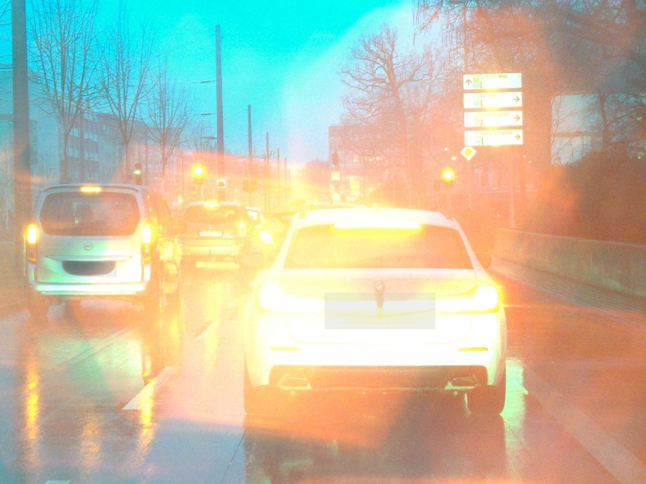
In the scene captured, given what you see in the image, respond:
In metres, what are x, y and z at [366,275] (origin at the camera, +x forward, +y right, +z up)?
(9.99, 0.28, -0.21)

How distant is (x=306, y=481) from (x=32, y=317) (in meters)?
11.1

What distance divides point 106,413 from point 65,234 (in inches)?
93.9

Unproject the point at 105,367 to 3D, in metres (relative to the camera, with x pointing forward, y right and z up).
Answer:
(20.37, -2.84, -1.63)

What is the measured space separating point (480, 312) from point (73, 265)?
11.2m

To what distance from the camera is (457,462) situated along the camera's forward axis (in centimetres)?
999

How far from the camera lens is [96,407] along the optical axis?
2031 centimetres

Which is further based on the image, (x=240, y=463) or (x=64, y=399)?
(x=64, y=399)

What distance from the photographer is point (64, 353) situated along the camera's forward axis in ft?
66.6

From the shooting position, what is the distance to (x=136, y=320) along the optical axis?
20392 mm

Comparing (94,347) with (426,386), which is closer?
(426,386)

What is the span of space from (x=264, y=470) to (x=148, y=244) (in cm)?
1072

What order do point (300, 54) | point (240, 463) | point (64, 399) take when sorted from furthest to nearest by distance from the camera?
1. point (300, 54)
2. point (64, 399)
3. point (240, 463)

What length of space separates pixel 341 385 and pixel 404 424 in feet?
1.57

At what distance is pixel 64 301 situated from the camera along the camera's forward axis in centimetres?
2037

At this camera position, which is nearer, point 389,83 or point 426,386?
point 426,386

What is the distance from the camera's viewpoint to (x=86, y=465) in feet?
66.4

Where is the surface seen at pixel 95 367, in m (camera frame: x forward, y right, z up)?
(20.31, -2.97, -1.63)

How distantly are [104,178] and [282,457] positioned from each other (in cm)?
1095

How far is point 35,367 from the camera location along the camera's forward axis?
66.6ft

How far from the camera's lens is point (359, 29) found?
46.6 m

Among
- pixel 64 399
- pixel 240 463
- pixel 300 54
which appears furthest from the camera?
pixel 300 54

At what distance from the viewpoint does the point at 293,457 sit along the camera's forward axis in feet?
32.6
